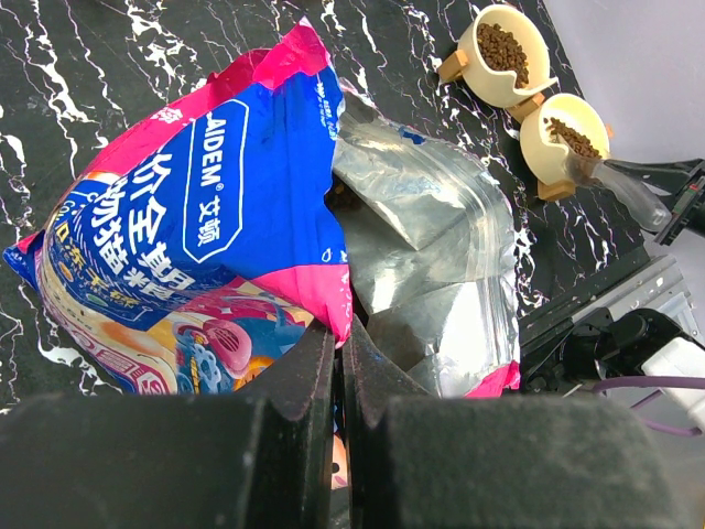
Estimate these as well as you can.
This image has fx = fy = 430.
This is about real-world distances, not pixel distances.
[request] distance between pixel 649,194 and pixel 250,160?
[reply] 474 mm
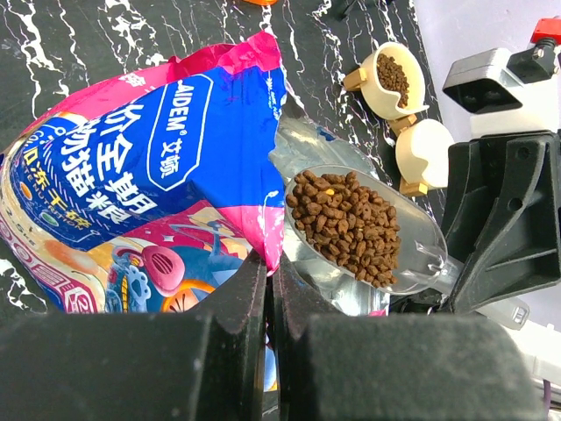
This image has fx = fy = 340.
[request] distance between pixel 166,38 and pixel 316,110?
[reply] 246 mm
